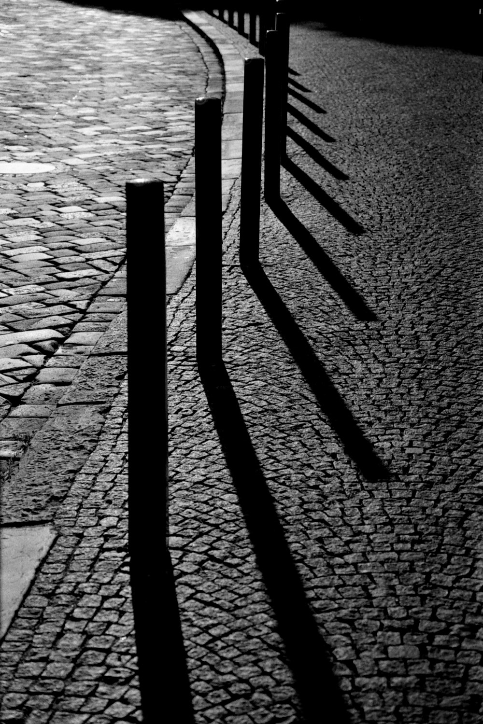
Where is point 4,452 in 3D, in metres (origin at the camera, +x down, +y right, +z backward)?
(0.32, -0.83, -3.41)

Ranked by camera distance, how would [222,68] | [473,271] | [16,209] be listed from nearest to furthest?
[473,271]
[16,209]
[222,68]

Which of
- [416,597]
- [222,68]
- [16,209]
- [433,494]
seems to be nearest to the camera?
[416,597]

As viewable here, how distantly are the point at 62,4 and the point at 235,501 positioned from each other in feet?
60.4

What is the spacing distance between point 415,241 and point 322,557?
3215 mm

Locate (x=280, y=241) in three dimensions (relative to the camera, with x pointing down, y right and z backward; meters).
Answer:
(-0.70, 0.23, -5.63)

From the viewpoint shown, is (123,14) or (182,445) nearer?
(182,445)

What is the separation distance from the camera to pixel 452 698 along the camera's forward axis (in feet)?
7.42

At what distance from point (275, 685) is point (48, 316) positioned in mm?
2752

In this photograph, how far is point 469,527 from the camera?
2941 mm

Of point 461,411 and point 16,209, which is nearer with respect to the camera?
point 461,411

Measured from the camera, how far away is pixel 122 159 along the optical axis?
7.50 metres

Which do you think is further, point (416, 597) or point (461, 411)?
point (461, 411)

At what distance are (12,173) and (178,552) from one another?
4969mm

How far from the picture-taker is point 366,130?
848 centimetres

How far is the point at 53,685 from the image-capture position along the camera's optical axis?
90.4 inches

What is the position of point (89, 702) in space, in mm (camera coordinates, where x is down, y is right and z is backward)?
(786, -351, -2248)

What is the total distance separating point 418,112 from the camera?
362 inches

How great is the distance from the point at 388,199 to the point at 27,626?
15.2 feet

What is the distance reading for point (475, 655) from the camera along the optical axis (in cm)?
240

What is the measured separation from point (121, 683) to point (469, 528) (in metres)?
1.19

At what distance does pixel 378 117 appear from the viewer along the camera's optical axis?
9.02 m

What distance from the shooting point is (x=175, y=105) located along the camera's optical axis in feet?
31.4
